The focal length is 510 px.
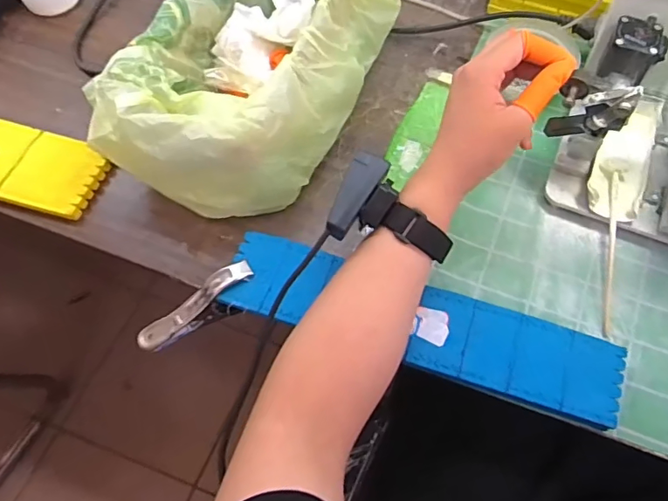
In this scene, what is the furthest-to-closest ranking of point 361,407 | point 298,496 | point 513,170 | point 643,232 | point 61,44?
1. point 61,44
2. point 513,170
3. point 643,232
4. point 361,407
5. point 298,496

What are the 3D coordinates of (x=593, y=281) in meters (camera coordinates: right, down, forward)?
(0.241, 0.029, 0.444)

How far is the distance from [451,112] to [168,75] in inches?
10.05

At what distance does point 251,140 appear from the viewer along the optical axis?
0.437 m

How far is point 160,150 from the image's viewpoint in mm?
447

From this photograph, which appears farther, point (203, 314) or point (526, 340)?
point (203, 314)

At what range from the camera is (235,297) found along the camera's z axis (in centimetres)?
46.3

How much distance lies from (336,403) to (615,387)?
0.736 feet

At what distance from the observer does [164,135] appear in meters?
0.444

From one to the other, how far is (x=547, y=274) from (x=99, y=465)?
1033 mm

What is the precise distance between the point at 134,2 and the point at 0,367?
1099 mm

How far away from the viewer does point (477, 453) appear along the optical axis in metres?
0.470

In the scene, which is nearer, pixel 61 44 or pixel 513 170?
pixel 513 170

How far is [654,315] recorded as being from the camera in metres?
0.422

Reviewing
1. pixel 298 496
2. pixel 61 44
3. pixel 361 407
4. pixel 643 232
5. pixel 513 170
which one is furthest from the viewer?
pixel 61 44

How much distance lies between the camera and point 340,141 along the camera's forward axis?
0.542m

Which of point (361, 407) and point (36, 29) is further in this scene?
point (36, 29)

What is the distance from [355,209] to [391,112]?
0.679ft

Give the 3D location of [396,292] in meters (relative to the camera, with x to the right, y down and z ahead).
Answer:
(0.050, 0.031, 0.385)

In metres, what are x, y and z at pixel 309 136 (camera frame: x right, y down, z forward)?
(-0.020, -0.110, 0.493)

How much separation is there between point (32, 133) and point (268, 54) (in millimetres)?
253

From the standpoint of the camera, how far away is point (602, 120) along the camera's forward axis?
15.14 inches

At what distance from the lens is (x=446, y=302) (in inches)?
16.94
